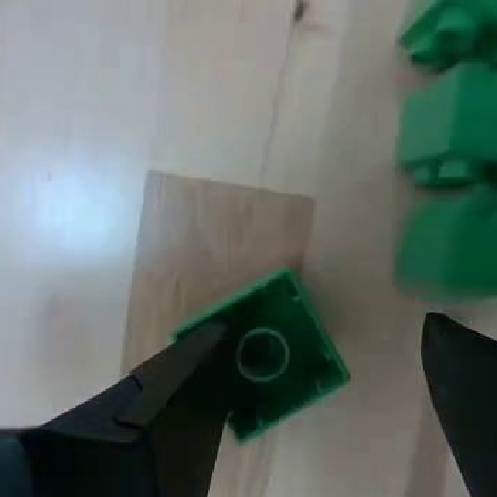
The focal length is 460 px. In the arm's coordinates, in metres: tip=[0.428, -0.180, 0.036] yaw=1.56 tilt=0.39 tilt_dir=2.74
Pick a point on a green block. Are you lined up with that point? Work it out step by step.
Green block: pixel (289, 366)
Where the gripper would land: (319, 336)
Gap right in the picture ≈ -0.008 m
Gap up in the picture ≈ -0.007 m
Picture right, in the arm's axes = (cos(yaw), sin(yaw)) = (cos(1.56), sin(1.56)) = (0.011, 1.000)
Picture up, in the arm's axes = (-sin(yaw), cos(yaw)) = (-1.000, 0.011)
Move = gap right · picture right + gap up · picture up = -0.008 · (0.011, 1.000) + (-0.007) · (-1.000, 0.011) = (0.007, -0.008) m
Target = tip + move = (0.428, -0.180) + (0.007, -0.008) = (0.435, -0.188) m
Distance to move = √(0.007² + (-0.008)²) = 0.011 m
Lined up (within 0.02 m)? 0.011 < 0.02, so yes
